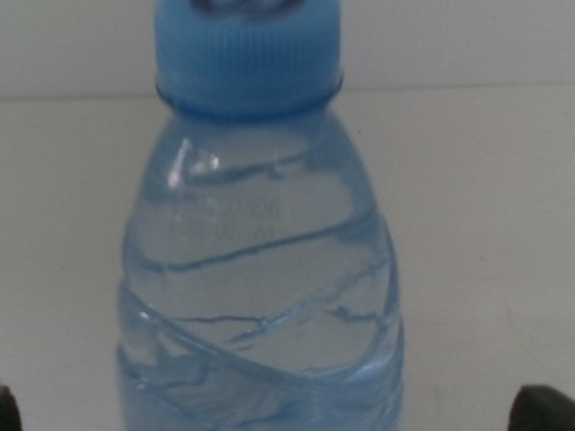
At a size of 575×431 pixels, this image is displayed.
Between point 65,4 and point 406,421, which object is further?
point 65,4

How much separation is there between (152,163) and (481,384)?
0.202 metres

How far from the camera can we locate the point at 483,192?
386 mm

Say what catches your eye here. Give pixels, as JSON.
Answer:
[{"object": "bottle", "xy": [259, 290]}]

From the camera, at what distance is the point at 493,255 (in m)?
0.347

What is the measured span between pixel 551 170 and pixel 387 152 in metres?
0.079

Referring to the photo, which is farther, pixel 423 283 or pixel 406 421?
pixel 423 283

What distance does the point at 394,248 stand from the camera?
1.144 ft

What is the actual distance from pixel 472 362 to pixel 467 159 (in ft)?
0.480

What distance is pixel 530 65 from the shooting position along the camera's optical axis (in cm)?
47.7

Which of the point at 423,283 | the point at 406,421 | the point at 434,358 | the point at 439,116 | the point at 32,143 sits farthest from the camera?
the point at 439,116

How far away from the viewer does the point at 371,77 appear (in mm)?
475

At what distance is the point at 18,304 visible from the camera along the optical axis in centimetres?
31.1

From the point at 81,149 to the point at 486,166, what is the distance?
0.685ft

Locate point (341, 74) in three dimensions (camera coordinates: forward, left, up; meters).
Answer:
(0.469, -0.031, 0.082)

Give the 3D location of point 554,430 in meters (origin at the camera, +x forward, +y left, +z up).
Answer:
(0.104, -0.034, -0.028)

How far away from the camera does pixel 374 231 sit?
0.360m

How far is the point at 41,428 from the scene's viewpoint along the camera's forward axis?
260 mm
